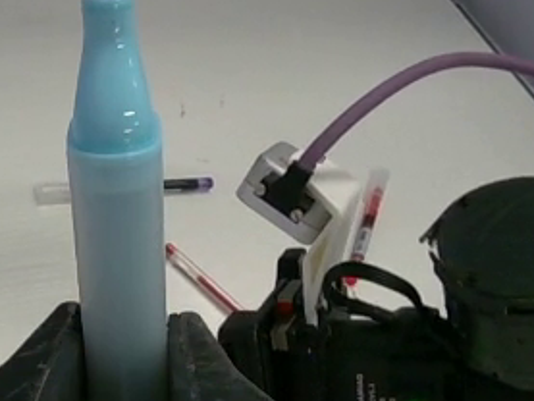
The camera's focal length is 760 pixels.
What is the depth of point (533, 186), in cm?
26.5
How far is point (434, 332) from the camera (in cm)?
30.7
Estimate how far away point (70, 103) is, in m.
0.60
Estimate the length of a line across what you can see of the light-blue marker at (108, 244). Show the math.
True size: about 1.4 cm
Endpoints: (76, 245), (162, 243)
Size in the image = sqrt((162 - 76)^2 + (245 - 243)^2) = 86 px
